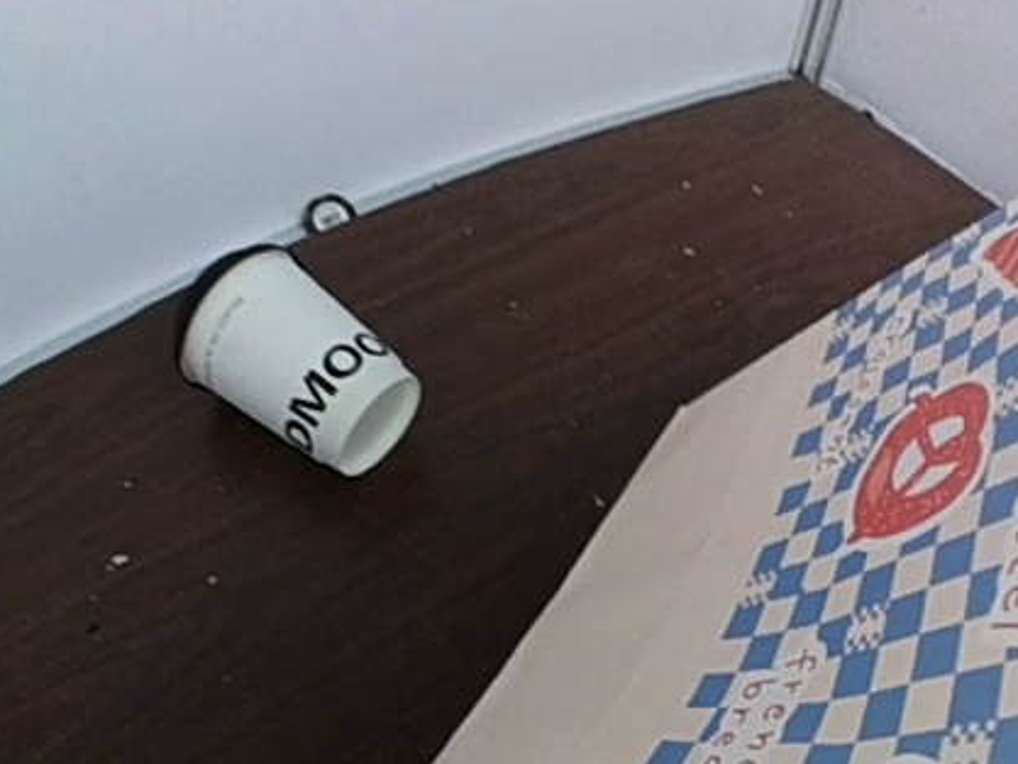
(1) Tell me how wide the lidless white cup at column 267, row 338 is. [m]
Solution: 0.072 m
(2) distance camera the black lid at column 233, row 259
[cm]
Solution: 38.8 cm
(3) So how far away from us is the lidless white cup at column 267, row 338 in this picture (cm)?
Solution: 37.7 cm
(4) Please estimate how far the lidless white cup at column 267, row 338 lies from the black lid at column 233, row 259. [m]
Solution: 0.052 m
